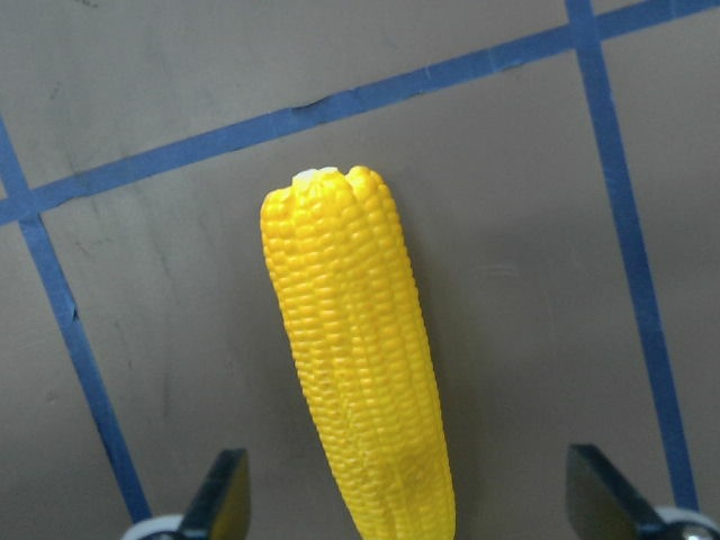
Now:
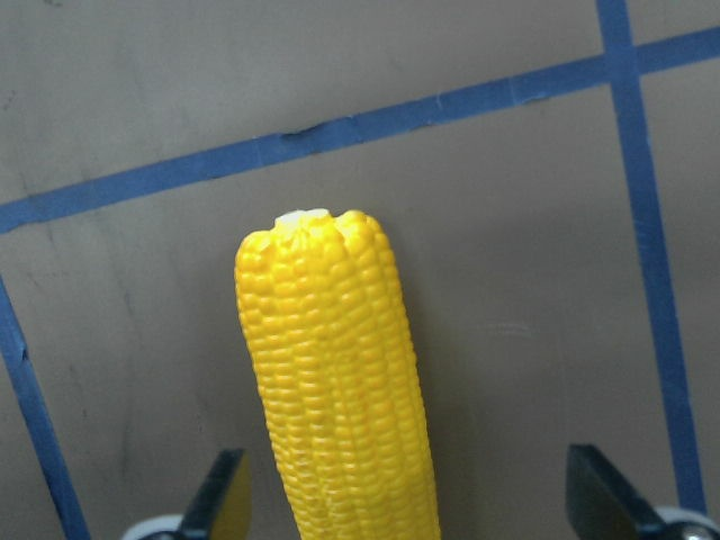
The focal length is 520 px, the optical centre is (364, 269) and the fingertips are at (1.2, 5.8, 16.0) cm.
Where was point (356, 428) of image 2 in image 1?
[369, 347]
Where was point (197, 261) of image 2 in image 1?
[224, 224]
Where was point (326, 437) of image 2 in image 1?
[345, 356]
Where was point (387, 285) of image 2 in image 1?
[390, 227]
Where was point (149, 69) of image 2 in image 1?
[175, 57]
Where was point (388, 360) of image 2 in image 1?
[394, 290]
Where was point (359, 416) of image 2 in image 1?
[372, 338]
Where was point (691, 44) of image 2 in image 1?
[644, 11]
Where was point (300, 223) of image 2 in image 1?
[315, 177]
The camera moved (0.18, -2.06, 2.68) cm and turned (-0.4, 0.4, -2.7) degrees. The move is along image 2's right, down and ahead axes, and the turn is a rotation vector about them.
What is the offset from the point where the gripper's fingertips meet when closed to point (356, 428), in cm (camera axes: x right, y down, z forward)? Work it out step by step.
In image 1: (369, 347)
Lens distortion: small
With the camera's turn undone = (369, 347) rotated by (0.4, -0.4, 2.7) degrees = (362, 343)
Shift in y = 343 - 428 = -85 px
Pixels from centre = 343 - 269 = 74 px
Depth = (focal length × move down - pixels from centre × move ahead) / shift = (520 × (-2.06) - 74 × 2.68) / (-85) = (-1071.2 - 198.32) / (-85) = -1269.52 / (-85) = 14.9 cm
Right of the camera = (x - centre x) × depth / focal length = (356 - 364) × 14.9 / 520 = -0.2 cm
Down from the camera = (y - centre y) × depth / focal length = (428 - 269) × 14.9 / 520 = 4.6 cm
From the fingertips = (right, down, depth) - fingertips = (-0.2, 4.6, 14.9) - (1.2, 5.8, 16.0) = (-1.4, -1.2, -1.1) cm
Would closing now pinch that exact spot? maybe
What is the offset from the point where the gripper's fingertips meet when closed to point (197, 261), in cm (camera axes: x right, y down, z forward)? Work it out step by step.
In image 1: (224, 224)
Lens distortion: small
With the camera's turn undone = (224, 224) rotated by (0.4, -0.4, 2.7) degrees = (222, 214)
Shift in y = 214 - 261 = -47 px
Pixels from centre = 214 - 269 = -55 px
Depth = (focal length × move down - pixels from centre × move ahead) / shift = (520 × (-2.06) - (-55) × 2.68) / (-47) = (-1071.2 - (-147.4)) / (-47) = -923.8 / (-47) = 19.7 cm
Right of the camera = (x - centre x) × depth / focal length = (197 - 364) × 19.7 / 520 = -6.3 cm
Down from the camera = (y - centre y) × depth / focal length = (261 - 269) × 19.7 / 520 = -0.3 cm
From the fingertips = (right, down, depth) - fingertips = (-6.3, -0.3, 19.7) - (1.2, 5.8, 16.0) = (-7.5, -6.1, 3.7) cm
Would closing now pinch that exact spot? no
